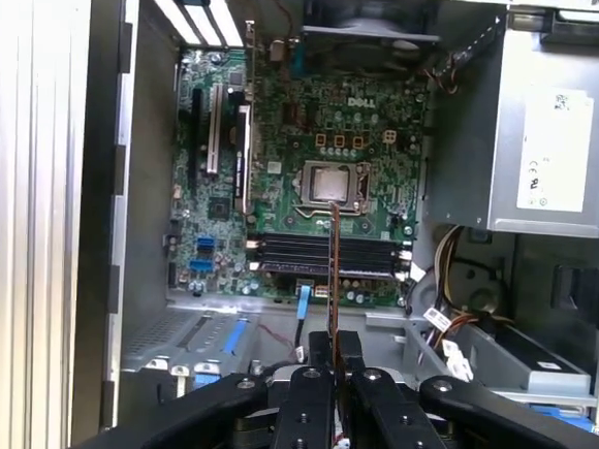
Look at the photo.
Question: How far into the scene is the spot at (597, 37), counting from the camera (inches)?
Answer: about 9.7 inches

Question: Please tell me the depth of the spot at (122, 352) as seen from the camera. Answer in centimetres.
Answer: about 27.4 centimetres

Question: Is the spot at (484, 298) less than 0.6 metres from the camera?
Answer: yes

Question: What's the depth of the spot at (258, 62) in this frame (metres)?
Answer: about 0.356 metres

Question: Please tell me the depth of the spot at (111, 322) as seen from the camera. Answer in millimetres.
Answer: about 265 millimetres

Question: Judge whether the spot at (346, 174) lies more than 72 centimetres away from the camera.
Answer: no

